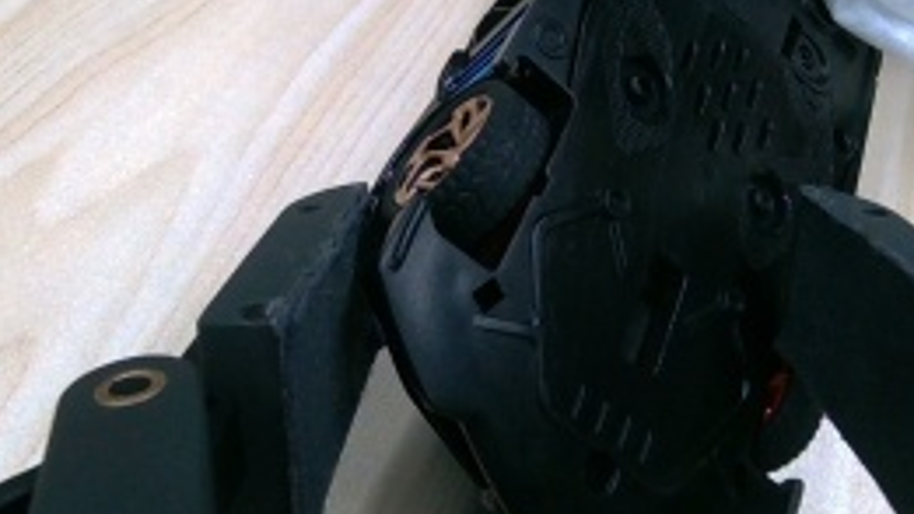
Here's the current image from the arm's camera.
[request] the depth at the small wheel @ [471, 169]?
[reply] 0.081 metres
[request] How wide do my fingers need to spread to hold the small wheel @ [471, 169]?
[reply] 0.017 metres
